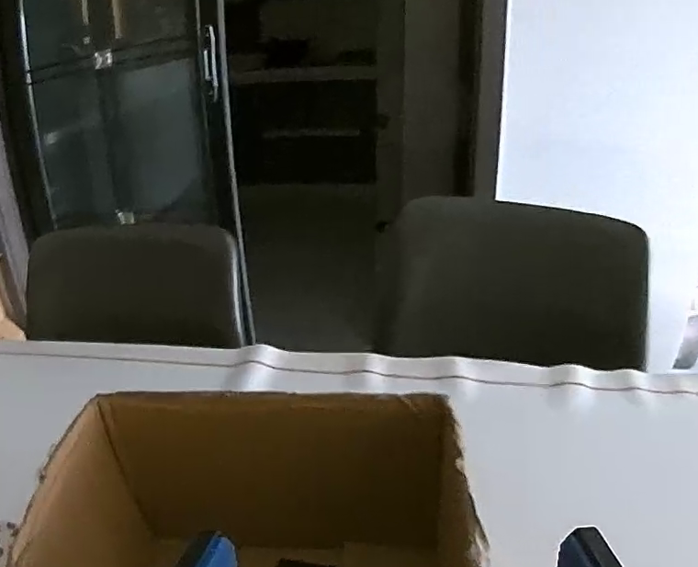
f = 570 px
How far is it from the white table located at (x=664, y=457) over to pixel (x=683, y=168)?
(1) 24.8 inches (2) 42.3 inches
2
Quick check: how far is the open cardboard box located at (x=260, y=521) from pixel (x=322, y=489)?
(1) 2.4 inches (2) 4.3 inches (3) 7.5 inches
1
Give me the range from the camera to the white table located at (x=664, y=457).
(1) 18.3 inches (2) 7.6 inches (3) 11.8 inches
1
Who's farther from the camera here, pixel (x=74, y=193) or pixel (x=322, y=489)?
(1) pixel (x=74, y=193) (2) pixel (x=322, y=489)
1
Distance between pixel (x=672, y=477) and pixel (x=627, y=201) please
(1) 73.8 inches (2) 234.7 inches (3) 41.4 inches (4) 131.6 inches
3
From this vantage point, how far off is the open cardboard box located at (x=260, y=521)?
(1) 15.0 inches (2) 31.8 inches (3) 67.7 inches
1
